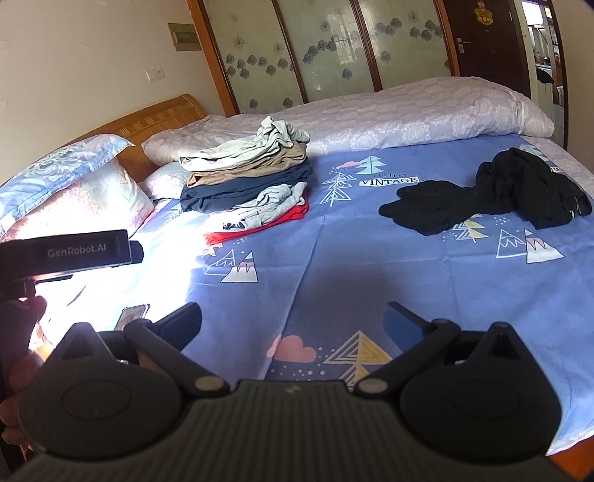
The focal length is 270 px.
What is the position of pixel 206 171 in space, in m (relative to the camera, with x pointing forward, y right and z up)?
(0.601, -0.195, 0.157)

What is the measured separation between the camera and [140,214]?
974 mm

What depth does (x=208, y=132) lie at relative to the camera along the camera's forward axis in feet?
4.87

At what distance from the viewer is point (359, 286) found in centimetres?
43.5

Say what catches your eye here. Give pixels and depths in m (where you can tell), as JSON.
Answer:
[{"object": "phone", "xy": [129, 316]}, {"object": "black pants", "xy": [493, 192], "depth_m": 0.458}]

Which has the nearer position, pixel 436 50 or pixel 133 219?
pixel 133 219

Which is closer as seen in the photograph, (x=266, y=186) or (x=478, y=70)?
(x=266, y=186)

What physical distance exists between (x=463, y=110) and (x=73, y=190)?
1389mm

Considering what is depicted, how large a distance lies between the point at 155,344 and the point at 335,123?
3.835 feet

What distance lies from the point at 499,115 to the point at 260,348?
3.398ft

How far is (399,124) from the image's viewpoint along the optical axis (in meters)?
0.87

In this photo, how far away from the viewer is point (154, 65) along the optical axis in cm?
147.2

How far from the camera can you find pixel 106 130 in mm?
1127

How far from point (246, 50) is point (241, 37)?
0.14 meters

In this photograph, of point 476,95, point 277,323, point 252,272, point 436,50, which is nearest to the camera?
point 277,323

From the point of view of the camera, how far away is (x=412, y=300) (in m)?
0.38

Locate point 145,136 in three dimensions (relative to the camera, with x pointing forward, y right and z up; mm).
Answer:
(1337, -835, 587)

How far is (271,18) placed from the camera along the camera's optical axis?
1.75 metres
